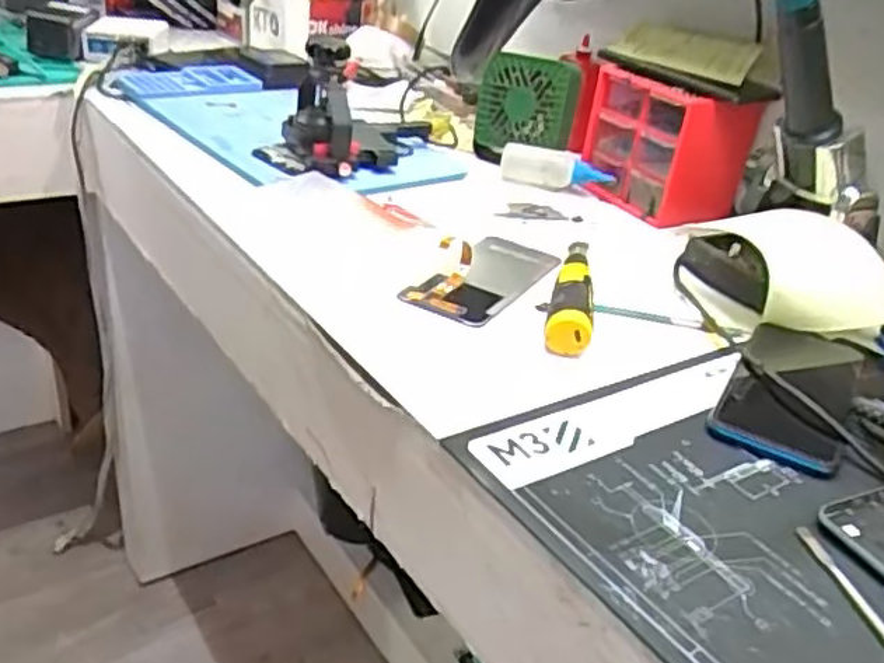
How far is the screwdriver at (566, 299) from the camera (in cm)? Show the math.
Edges: (572, 243), (566, 357)
Actual size across the line of sight ≈ 8.5 cm
Size in the image = √((572 - 566)² + (357 - 243)²) = 114 px
Focal length ≈ 830 px
Distance from the camera = focal length × actual size / size in the image = 830 × 8.5 / 114 = 61.9 cm
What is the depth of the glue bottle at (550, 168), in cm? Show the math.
Edges: (500, 161), (615, 179)
Actual size across the line of sight ≈ 11.6 cm
Size in the image = √((615 - 500)² + (179 - 161)²) = 116 px
Distance from the camera = focal length × actual size / size in the image = 830 × 11.6 / 116 = 83.0 cm
